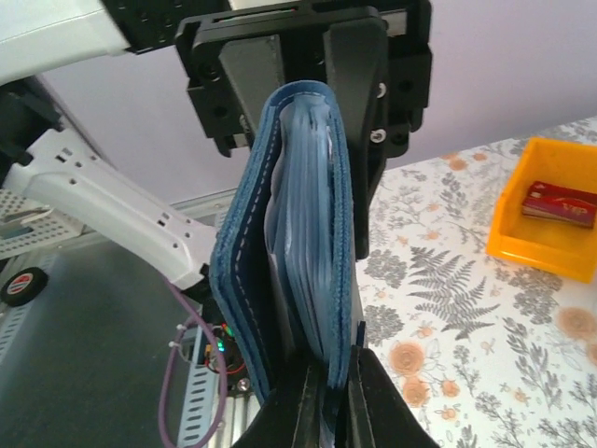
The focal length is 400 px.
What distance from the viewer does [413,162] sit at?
2.419ft

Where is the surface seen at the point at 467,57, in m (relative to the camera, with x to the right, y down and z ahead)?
(0.264, -0.260, 0.604)

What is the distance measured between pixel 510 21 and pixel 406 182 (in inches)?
11.13

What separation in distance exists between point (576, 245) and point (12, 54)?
23.65 inches

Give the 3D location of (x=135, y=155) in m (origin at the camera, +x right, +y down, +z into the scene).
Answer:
(-0.284, -0.120, 0.726)

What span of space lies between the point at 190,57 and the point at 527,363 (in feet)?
1.455

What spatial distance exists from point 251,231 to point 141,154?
707mm

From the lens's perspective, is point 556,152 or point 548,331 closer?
point 548,331

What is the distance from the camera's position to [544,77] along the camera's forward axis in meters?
0.628

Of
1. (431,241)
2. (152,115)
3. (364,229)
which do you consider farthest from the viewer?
(152,115)

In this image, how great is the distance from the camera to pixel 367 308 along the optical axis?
524 millimetres

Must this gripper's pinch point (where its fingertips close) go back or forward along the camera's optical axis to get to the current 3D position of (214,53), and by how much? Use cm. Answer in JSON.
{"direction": "forward", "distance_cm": 5.5}

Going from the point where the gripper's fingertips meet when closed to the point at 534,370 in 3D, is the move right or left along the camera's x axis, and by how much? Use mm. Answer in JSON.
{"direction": "right", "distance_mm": 243}

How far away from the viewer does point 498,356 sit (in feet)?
1.403

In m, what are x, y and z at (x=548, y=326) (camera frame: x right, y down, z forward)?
(0.285, 0.116, 0.431)

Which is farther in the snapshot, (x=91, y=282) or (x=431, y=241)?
(x=91, y=282)

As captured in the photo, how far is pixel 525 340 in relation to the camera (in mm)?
429

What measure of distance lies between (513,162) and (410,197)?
17.4 cm

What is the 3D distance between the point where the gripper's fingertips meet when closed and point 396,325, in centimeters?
42.6

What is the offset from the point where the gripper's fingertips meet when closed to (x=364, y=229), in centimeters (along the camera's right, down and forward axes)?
(1.1, -3.3, 2.7)

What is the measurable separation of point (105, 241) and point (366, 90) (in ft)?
2.580

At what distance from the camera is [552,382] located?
0.392m

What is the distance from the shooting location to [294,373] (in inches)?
3.03

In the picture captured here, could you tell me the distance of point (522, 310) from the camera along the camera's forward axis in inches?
17.83

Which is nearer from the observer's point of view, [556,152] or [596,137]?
[556,152]

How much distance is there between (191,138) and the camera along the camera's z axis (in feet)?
2.311

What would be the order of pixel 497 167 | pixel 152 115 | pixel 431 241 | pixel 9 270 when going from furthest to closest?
1. pixel 9 270
2. pixel 152 115
3. pixel 497 167
4. pixel 431 241
